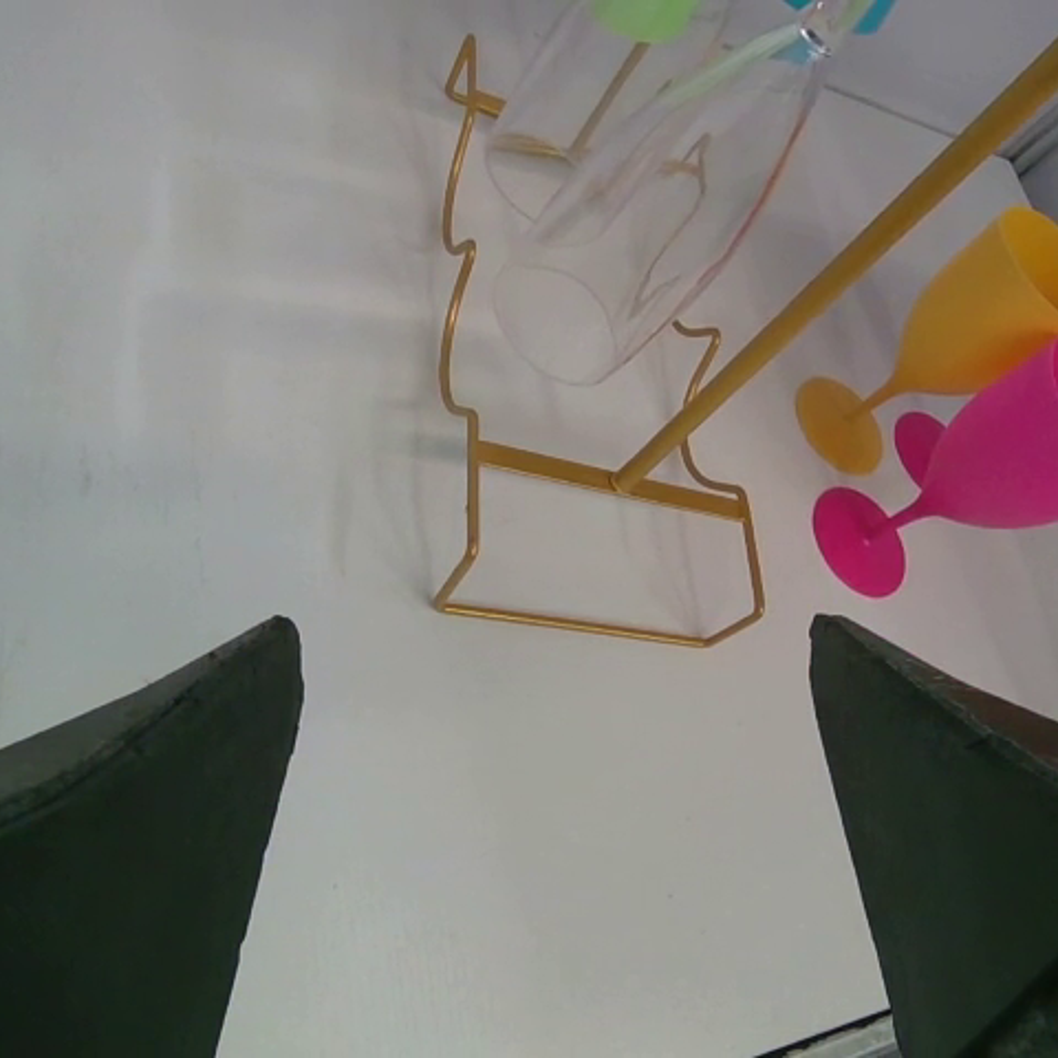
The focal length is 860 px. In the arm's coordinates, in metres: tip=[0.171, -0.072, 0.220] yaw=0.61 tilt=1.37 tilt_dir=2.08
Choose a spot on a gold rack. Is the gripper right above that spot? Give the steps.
Gold rack: at (979, 142)
Spot straight below the gripper: (302, 815)
Offset right in the image ≈ 0.111 m
Offset up in the image ≈ 0.146 m
Image right, in the arm's axes = (cos(yaw), sin(yaw)) = (cos(0.61), sin(0.61)) = (0.820, 0.573)
Image up, in the arm's axes = (-sin(yaw), cos(yaw)) = (-0.573, 0.820)
Move = offset right × image right + offset up × image up = 0.111 × (0.820, 0.573) + 0.146 × (-0.573, 0.820) = (0.007, 0.183) m
New position = tip + move = (0.171, -0.072) + (0.007, 0.183) = (0.178, 0.111) m
Length of the move = √(0.007² + 0.183²) = 0.183 m
Lined up (within 0.02 m)? 0.183 ≥ 0.02, so no
